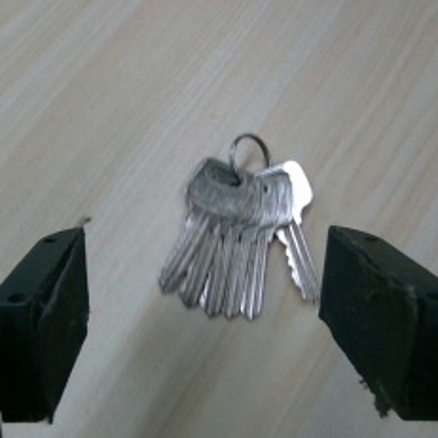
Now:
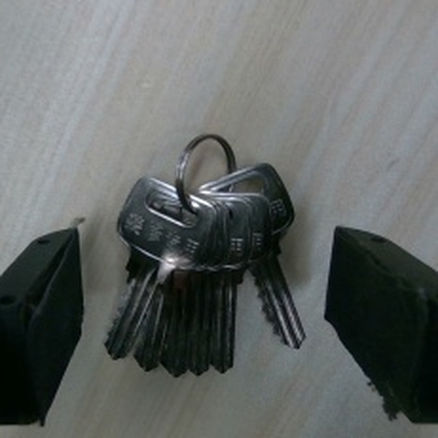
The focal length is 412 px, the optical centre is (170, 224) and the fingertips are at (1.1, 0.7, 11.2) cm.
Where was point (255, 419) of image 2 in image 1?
[276, 377]
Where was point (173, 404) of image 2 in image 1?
[204, 344]
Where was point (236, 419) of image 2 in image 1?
[259, 373]
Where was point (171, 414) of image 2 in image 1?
[200, 354]
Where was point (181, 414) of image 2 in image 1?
[209, 355]
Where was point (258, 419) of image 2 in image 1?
[280, 378]
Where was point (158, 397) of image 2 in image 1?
[192, 335]
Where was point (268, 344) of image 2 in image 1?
[291, 303]
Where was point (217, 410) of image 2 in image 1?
[242, 355]
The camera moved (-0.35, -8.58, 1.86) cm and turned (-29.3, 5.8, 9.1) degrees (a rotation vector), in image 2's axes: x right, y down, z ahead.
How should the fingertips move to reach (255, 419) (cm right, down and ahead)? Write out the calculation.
In image 1: (276, 377)
Lens distortion: small
With the camera's turn undone = (276, 377) rotated by (29.3, -5.8, -9.1) degrees = (233, 145)
Parallax in y = 145 − 419 = -274 px
Pixels from centre = 145 − 224 = -79 px
Depth = (focal length × move down − pixels from centre × move ahead) ÷ parallax = (412 × (-8.58) − (-79) × 1.86) ÷ (-274) = (-3534.96 − (-146.94)) ÷ (-274) = -3388.02 ÷ (-274) = 12.4 cm
Right of the camera = (x − centre x) × depth ÷ focal length = (255 − 170) × 12.4 ÷ 412 = 2.6 cm
Down from the camera = (y − centre y) × depth ÷ focal length = (419 − 224) × 12.4 ÷ 412 = 5.9 cm
From the fingertips = (right, down, depth) − fingertips = (2.6, 5.9, 12.4) − (1.1, 0.7, 11.2) = (1.5, 5.2, 1.2) cm
Between the fingers? no
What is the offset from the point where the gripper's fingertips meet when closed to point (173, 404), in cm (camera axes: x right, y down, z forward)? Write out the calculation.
In image 1: (204, 344)
Lens distortion: small
With the camera's turn undone = (204, 344) rotated by (29.3, -5.8, -9.1) degrees = (163, 126)
Parallax in y = 126 − 404 = -278 px
Pixels from centre = 126 − 224 = -98 px
Depth = (focal length × move down − pixels from centre × move ahead) ÷ parallax = (412 × (-8.58) − (-98) × 1.86) ÷ (-278) = (-3534.96 − (-182.28)) ÷ (-278) = -3352.68 ÷ (-278) = 12.1 cm
Right of the camera = (x − centre x) × depth ÷ focal length = (173 − 170) × 12.1 ÷ 412 = 0.1 cm
Down from the camera = (y − centre y) × depth ÷ focal length = (404 − 224) × 12.1 ÷ 412 = 5.3 cm
From the fingertips = (right, down, depth) − fingertips = (0.1, 5.3, 12.1) − (1.1, 0.7, 11.2) = (-1.0, 4.6, 0.9) cm
Between the fingers? no
